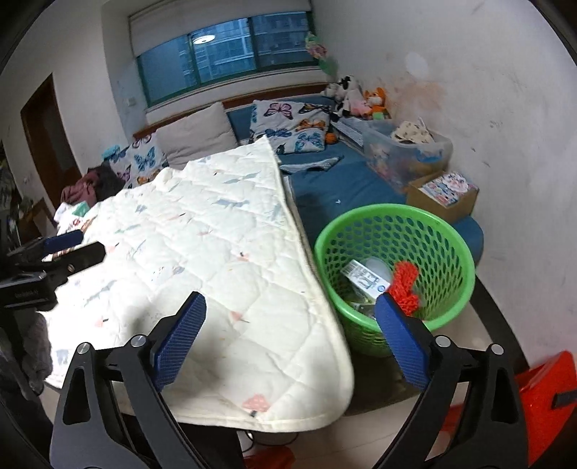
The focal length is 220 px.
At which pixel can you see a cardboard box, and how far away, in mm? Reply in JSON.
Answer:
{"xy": [444, 197], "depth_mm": 714}

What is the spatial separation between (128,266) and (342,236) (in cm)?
41.2

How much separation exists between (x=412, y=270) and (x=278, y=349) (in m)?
0.278

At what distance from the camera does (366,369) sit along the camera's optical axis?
388 mm

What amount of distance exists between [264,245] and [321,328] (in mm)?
153

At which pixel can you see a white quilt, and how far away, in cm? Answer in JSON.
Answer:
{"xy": [216, 253], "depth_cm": 32.7}

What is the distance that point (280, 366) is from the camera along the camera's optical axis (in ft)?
0.623

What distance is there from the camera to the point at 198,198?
0.478 metres

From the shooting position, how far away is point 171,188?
564 mm

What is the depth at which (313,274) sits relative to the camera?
0.273 meters

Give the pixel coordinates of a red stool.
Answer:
(545, 382)

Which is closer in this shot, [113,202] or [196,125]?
[113,202]

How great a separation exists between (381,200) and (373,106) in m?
0.775

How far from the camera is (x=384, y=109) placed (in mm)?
1161

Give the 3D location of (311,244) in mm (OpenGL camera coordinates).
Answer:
(74, -41, -766)

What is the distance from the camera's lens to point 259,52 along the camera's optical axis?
1.844 m

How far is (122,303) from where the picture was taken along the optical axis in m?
0.266

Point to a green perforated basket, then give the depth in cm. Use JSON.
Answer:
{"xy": [397, 213], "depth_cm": 40.7}

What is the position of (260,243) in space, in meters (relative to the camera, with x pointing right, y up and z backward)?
(-0.045, -0.015, -0.330)

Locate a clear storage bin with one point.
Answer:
(408,152)

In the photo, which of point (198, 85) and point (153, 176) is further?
point (198, 85)

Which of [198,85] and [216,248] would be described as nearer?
[216,248]

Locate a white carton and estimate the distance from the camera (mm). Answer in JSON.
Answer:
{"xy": [366, 278], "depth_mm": 399}
